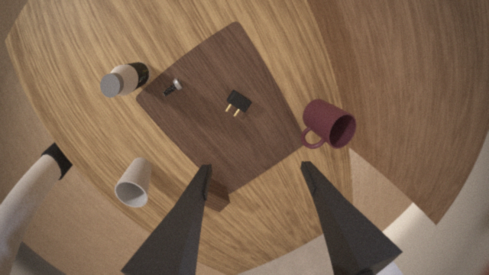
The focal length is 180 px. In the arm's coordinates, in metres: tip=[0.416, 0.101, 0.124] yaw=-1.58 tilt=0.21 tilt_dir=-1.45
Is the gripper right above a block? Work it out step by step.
Block: pixel (217, 196)
Spot straight below the gripper: (225, 100)
Error right in the picture ≈ -0.037 m
Error up in the picture ≈ -0.186 m
Picture right, in the arm's axes = (cos(yaw), sin(yaw)) = (cos(-1.58), sin(-1.58)) = (-0.009, -1.000)
Picture up, in the arm's axes = (-sin(yaw), cos(yaw)) = (1.000, -0.009)
Move = error right × picture right + error up × picture up = -0.037 × (-0.009, -1.000) + (-0.186) × (1.000, -0.009) = (-0.186, 0.039) m
Target = tip + move = (0.416, 0.101) + (-0.186, 0.039) = (0.230, 0.140) m
Distance to move = √((-0.186)² + 0.039²) = 0.190 m
Lined up (within 0.02 m)? 0.190 ≥ 0.02, so no
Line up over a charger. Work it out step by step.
Charger: pixel (238, 101)
Spot straight below the gripper: (225, 100)
Error right in the picture ≈ 0.021 m
Error up in the picture ≈ 0.002 m
Picture right, in the arm's axes = (cos(yaw), sin(yaw)) = (cos(-1.58), sin(-1.58)) = (-0.009, -1.000)
Picture up, in the arm's axes = (-sin(yaw), cos(yaw)) = (1.000, -0.009)
Move = error right × picture right + error up × picture up = 0.021 × (-0.009, -1.000) + 0.002 × (1.000, -0.009) = (0.002, -0.021) m
Target = tip + move = (0.416, 0.101) + (0.002, -0.021) = (0.418, 0.080) m
Distance to move = √(0.002² + (-0.021)²) = 0.021 m
Lined up before the move (within 0.02 m)? 0.021 ≥ 0.02, so no
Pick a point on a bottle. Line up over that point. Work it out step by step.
Bottle: pixel (125, 79)
Spot straight below the gripper: (225, 100)
Error right in the picture ≈ -0.141 m
Error up in the picture ≈ 0.075 m
Picture right, in the arm's axes = (cos(yaw), sin(yaw)) = (cos(-1.58), sin(-1.58)) = (-0.009, -1.000)
Picture up, in the arm's axes = (-sin(yaw), cos(yaw)) = (1.000, -0.009)
Move = error right × picture right + error up × picture up = -0.141 × (-0.009, -1.000) + 0.075 × (1.000, -0.009) = (0.076, 0.140) m
Target = tip + move = (0.416, 0.101) + (0.076, 0.140) = (0.492, 0.241) m
Distance to move = √(0.076² + 0.140²) = 0.159 m
Lined up before the move (within 0.02 m)? 0.159 ≥ 0.02, so no
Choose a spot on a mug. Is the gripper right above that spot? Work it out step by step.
Mug: pixel (323, 121)
Spot straight below the gripper: (225, 100)
Error right in the picture ≈ 0.174 m
Error up in the picture ≈ -0.030 m
Picture right, in the arm's axes = (cos(yaw), sin(yaw)) = (cos(-1.58), sin(-1.58)) = (-0.009, -1.000)
Picture up, in the arm's axes = (-sin(yaw), cos(yaw)) = (1.000, -0.009)
Move = error right × picture right + error up × picture up = 0.174 × (-0.009, -1.000) + (-0.030) × (1.000, -0.009) = (-0.032, -0.174) m
Target = tip + move = (0.416, 0.101) + (-0.032, -0.174) = (0.384, -0.073) m
Distance to move = √((-0.032)² + (-0.174)²) = 0.177 m
Lined up (within 0.02 m)? 0.177 ≥ 0.02, so no
